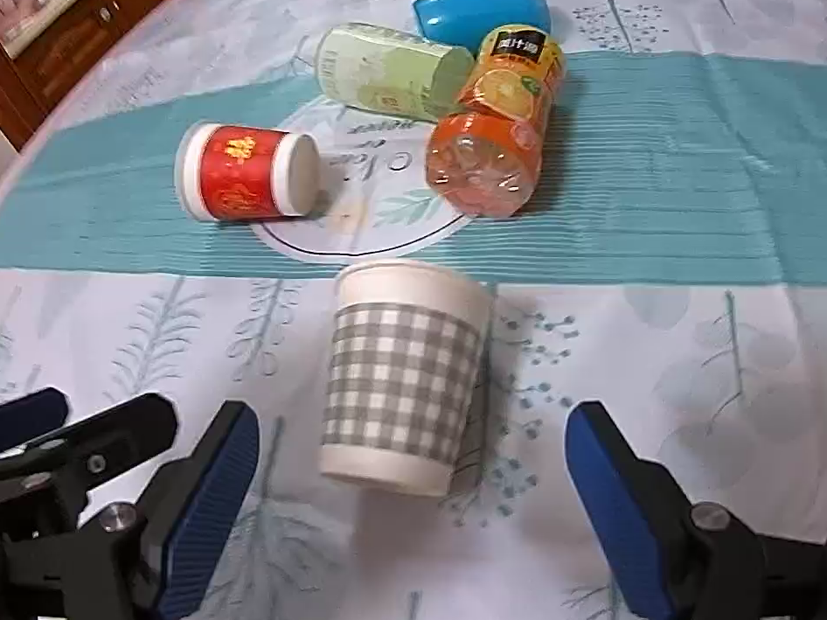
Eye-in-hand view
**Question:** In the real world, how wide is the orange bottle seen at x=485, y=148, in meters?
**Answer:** 0.051

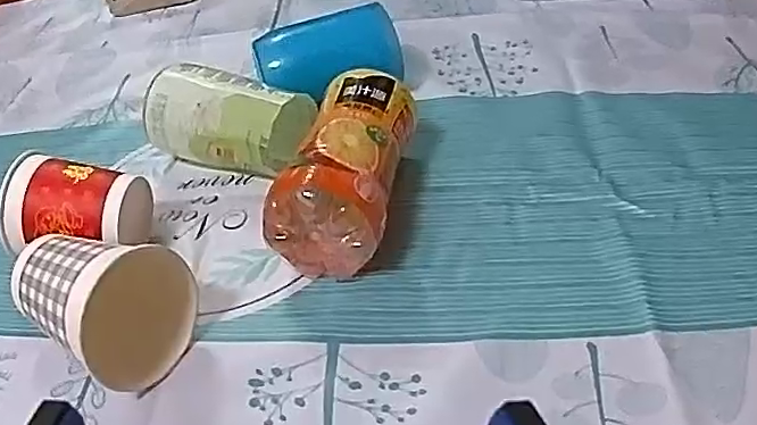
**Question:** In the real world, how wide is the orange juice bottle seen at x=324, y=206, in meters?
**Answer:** 0.051

